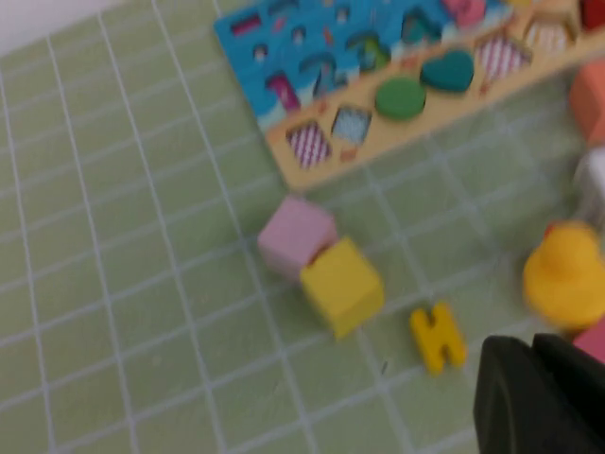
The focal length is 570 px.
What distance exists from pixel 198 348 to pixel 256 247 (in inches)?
3.16

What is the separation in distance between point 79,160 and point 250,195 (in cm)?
15.5

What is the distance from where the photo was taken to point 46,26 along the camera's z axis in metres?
0.57

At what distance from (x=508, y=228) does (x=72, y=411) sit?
0.998 ft

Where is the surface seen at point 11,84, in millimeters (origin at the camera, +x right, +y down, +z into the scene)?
(-271, -137, 537)

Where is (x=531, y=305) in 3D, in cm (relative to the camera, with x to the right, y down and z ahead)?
(13.8, 4.4, 35.2)

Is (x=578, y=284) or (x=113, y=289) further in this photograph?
(x=113, y=289)

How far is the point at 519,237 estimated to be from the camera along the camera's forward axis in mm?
377

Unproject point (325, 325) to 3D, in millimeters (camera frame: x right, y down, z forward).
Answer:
(13, 60, 368)

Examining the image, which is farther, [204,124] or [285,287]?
[204,124]

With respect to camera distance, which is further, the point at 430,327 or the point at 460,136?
the point at 460,136

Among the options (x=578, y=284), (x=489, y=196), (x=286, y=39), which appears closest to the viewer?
(x=578, y=284)

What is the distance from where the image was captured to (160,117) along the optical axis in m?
0.48

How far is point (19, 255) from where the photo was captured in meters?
0.43

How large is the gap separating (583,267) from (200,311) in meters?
0.24

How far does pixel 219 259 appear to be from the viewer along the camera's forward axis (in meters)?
0.41

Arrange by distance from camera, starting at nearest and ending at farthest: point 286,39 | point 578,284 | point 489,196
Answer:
1. point 578,284
2. point 489,196
3. point 286,39

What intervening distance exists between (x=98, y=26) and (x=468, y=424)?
483 millimetres

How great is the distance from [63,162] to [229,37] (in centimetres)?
17.8

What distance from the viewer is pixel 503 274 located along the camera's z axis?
366 millimetres

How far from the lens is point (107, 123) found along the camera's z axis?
0.49 m

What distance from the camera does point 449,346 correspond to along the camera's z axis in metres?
0.33

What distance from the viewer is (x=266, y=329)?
1.223 feet
